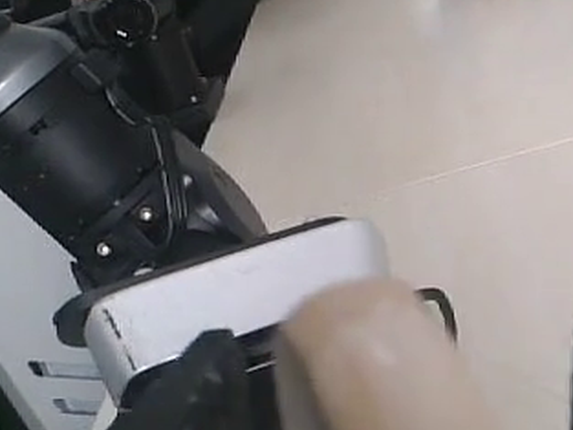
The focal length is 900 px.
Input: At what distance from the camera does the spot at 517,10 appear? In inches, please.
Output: 42.9 in
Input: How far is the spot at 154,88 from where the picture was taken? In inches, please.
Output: 45.0 in
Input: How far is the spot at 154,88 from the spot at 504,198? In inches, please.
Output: 22.3 in
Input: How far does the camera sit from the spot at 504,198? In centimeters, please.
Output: 71.1 cm
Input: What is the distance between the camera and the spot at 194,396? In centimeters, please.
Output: 10.0 cm
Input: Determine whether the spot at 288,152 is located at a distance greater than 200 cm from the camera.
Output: no
